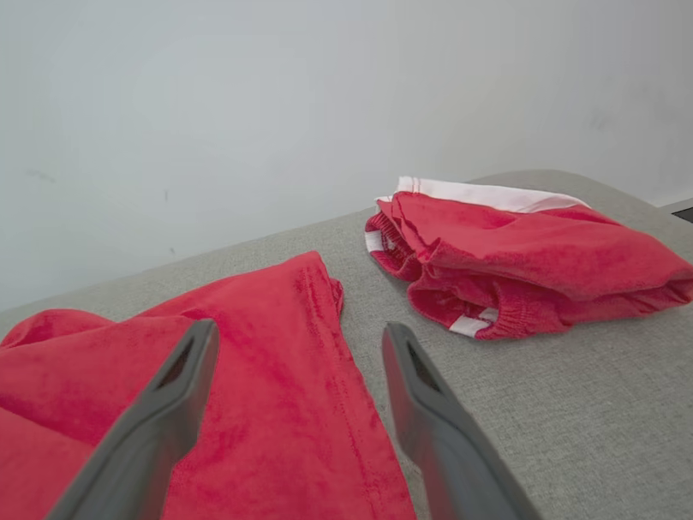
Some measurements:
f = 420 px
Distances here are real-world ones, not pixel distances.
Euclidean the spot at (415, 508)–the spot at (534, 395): 8.4 cm
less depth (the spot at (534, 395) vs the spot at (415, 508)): the spot at (415, 508)
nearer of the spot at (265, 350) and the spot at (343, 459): the spot at (343, 459)
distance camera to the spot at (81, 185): 59.6 cm
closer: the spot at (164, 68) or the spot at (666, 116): the spot at (164, 68)
